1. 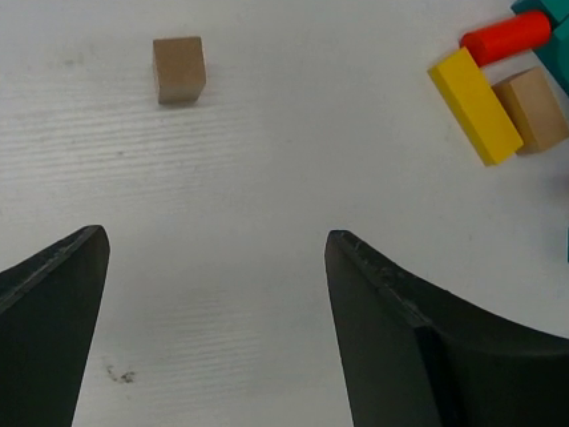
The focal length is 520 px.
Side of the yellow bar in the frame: right.
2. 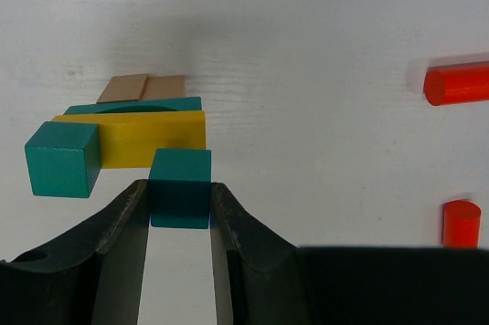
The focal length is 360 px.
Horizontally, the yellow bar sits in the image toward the left.
